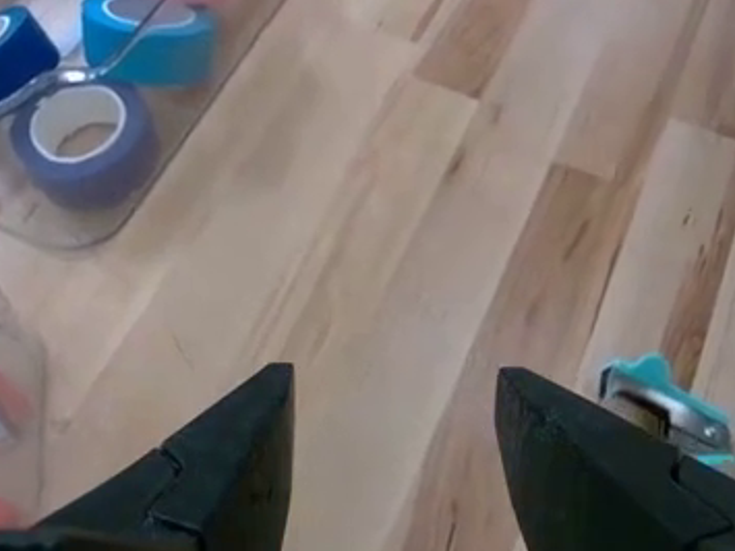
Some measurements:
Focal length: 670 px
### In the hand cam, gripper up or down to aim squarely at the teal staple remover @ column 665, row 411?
Down

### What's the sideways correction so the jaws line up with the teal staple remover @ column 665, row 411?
Right: 114mm

